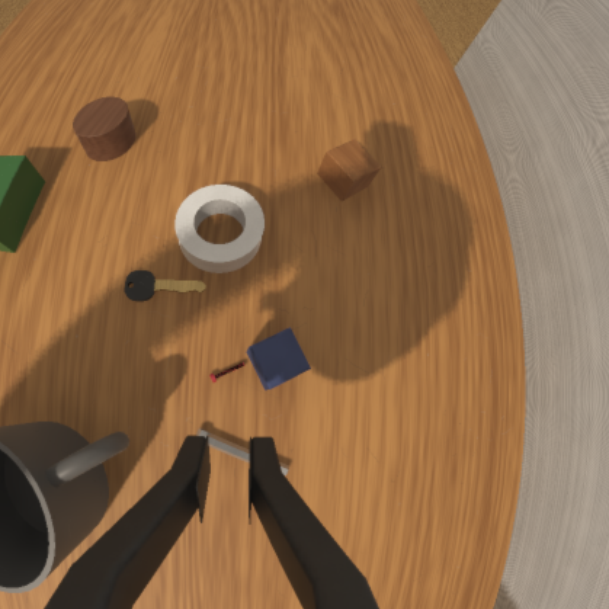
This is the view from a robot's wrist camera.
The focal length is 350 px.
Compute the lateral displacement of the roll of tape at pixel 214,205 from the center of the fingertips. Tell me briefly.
Best guess: 1.6 cm left.
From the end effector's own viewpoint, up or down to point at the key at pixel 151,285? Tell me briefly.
Move up in the image.
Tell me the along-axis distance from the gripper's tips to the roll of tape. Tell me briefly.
About 11.9 cm along the axis.
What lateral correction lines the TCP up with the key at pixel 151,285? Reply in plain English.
5.5 cm left to line up with the key at pixel 151,285.
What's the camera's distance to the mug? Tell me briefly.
17.4 cm or so.
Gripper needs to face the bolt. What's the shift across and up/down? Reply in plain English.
Needs 0.7 cm left and 0.2 cm up to point at the bolt.
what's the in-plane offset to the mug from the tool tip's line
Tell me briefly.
15.6 cm left and 7.5 cm down, roughly.
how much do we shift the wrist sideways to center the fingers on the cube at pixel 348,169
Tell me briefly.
7.2 cm right or so.
